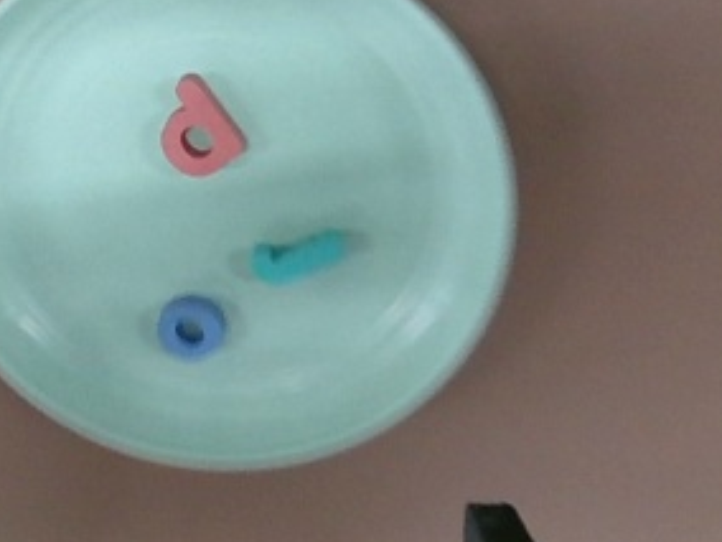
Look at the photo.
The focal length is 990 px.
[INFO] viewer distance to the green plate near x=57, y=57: 32.2 cm
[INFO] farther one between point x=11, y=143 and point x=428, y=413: point x=428, y=413
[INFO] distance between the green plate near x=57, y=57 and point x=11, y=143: 3.6 cm
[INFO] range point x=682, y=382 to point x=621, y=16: 14.7 cm
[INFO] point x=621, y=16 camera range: 33.4 cm
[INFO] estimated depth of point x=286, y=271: 35.7 cm
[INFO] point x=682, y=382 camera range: 40.0 cm
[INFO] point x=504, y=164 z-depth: 32.5 cm
